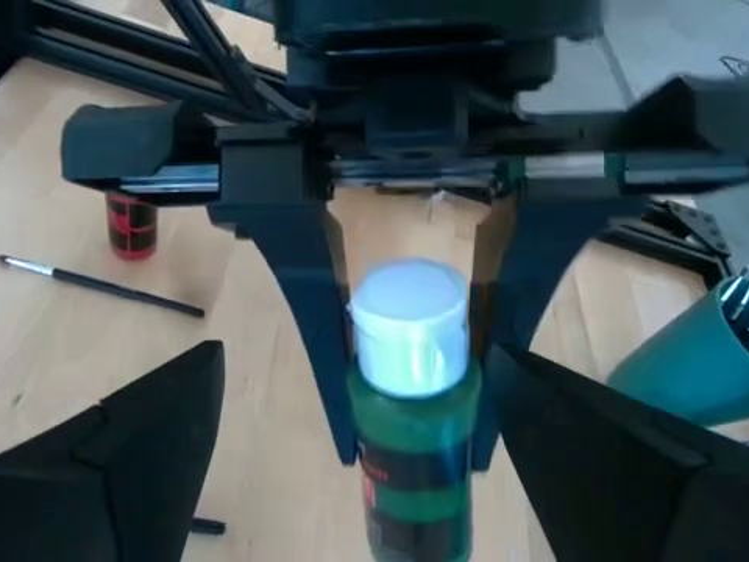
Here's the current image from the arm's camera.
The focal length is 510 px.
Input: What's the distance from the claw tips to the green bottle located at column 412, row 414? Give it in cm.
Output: 1.8 cm
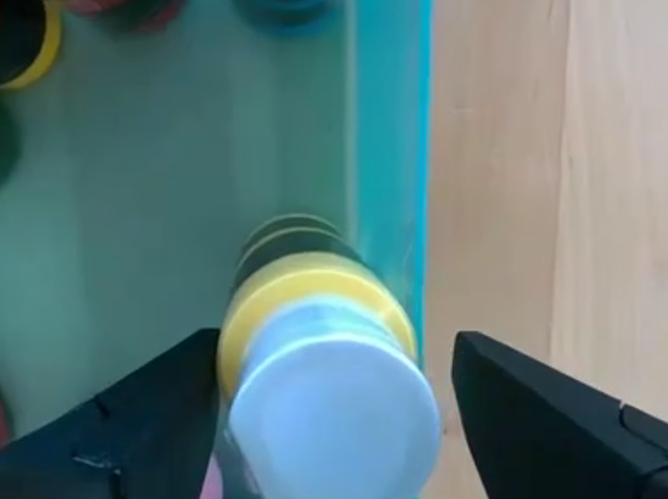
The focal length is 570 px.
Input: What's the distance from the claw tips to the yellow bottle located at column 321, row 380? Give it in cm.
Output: 3.7 cm
